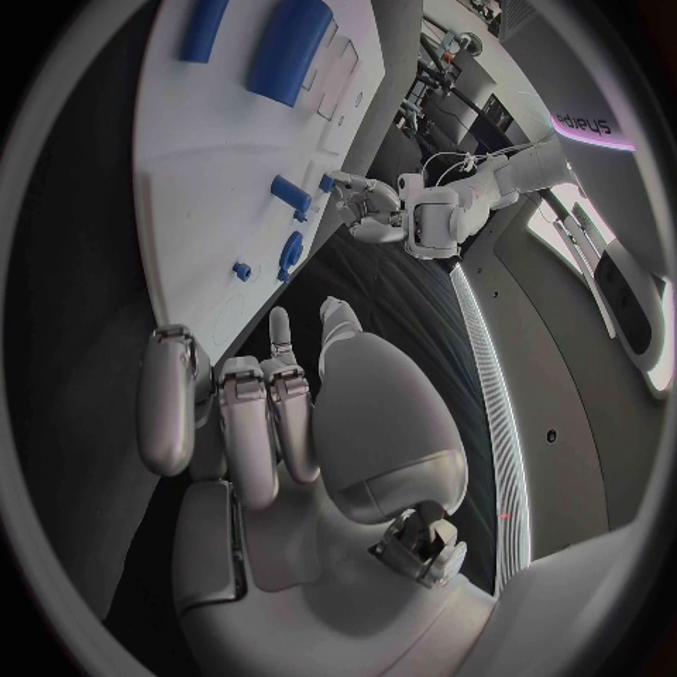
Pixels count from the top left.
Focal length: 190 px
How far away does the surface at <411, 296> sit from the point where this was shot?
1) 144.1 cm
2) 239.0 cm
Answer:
1
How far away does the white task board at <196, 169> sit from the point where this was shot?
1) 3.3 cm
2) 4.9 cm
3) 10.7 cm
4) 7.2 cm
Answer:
4
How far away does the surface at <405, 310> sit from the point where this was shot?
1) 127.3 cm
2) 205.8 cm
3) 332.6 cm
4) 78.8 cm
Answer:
1
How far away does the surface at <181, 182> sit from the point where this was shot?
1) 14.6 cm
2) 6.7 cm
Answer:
2
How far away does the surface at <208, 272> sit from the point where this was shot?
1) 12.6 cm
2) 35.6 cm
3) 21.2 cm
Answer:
1
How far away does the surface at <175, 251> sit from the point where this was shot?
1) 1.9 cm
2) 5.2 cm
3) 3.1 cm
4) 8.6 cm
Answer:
4
